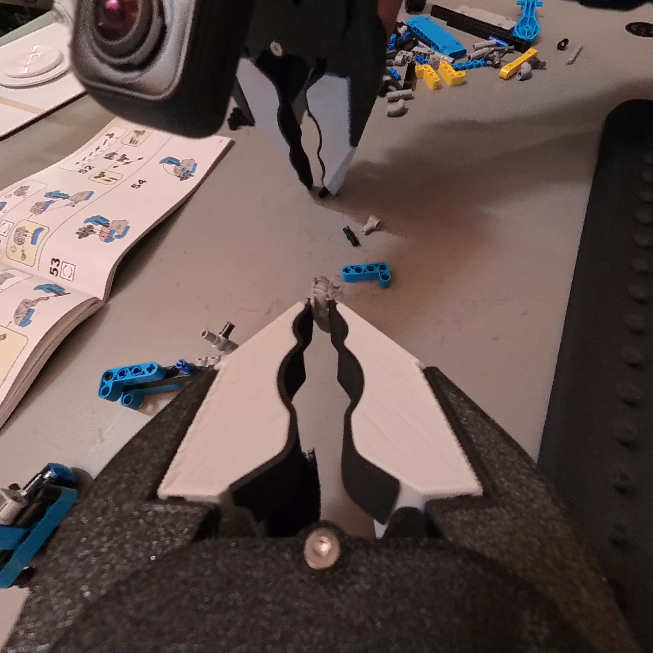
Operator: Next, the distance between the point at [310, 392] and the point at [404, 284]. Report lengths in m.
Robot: 0.096
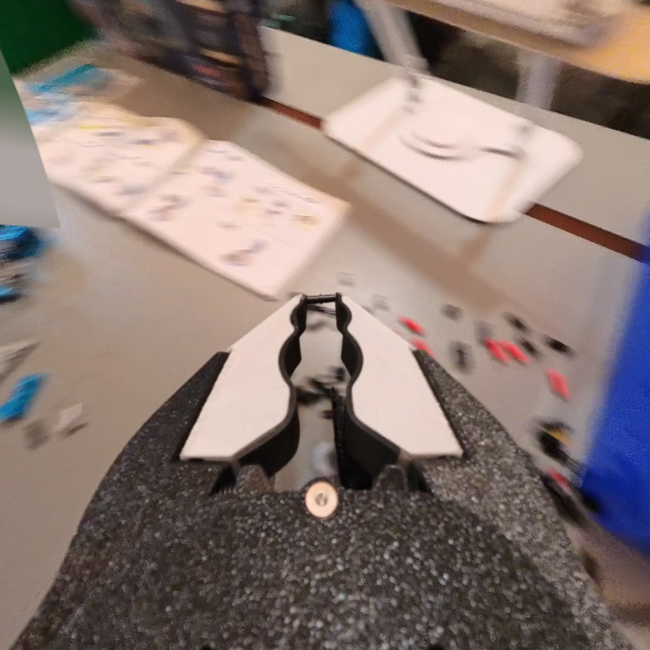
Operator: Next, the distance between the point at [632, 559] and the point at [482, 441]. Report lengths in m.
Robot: 0.175
